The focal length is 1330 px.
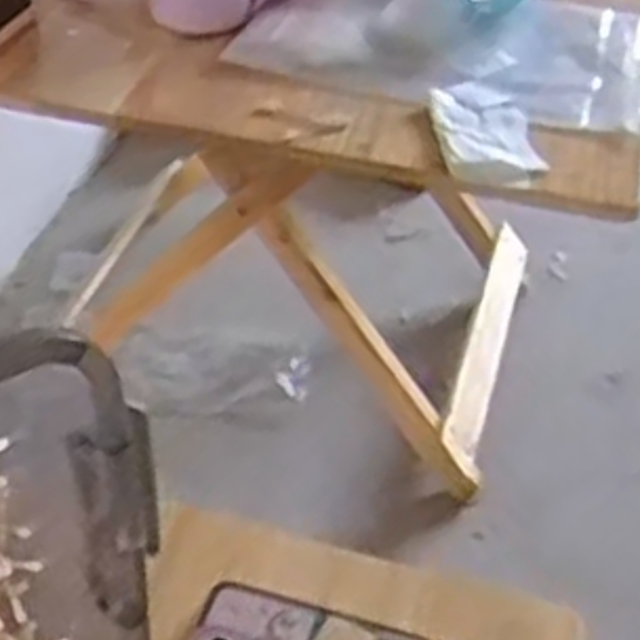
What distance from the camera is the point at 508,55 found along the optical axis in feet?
4.68

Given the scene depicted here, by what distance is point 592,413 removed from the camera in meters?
1.84

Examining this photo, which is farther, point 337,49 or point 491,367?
point 491,367

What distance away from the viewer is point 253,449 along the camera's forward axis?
180.1 cm

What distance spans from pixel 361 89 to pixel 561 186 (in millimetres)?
244

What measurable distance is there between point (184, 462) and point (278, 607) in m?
1.05

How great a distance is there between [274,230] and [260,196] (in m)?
0.05

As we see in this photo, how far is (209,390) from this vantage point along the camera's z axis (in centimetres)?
184.1

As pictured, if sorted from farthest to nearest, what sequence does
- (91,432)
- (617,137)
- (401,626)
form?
(617,137)
(401,626)
(91,432)

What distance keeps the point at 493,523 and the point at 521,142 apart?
0.58m

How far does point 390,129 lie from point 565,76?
23.1 cm

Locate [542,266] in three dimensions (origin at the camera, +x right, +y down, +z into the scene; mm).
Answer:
(332, -82, 2041)

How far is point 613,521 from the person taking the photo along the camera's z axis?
5.963 ft

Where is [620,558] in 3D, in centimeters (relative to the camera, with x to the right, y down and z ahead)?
(38.4, 30.6, 179.5)

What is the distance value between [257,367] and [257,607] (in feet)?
3.47

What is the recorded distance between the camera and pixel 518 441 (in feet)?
6.05

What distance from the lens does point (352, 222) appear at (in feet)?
6.79

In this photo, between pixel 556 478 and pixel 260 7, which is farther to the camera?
pixel 556 478

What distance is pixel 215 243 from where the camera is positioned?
1770 millimetres

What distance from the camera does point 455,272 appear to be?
6.691ft

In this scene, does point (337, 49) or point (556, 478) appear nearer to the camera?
point (337, 49)

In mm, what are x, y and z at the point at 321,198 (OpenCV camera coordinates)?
(2, -189, 2074)

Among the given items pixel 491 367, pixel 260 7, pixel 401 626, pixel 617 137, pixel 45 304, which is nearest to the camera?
pixel 401 626
